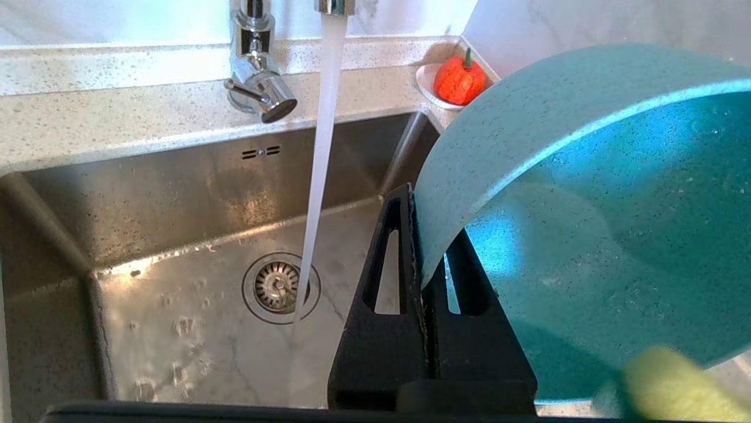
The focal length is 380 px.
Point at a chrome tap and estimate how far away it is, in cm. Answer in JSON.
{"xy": [259, 94], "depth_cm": 41.3}
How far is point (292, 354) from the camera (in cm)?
54.4
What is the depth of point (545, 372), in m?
0.152
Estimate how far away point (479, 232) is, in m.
0.163
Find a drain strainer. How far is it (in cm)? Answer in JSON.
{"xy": [272, 275], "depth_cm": 60.5}
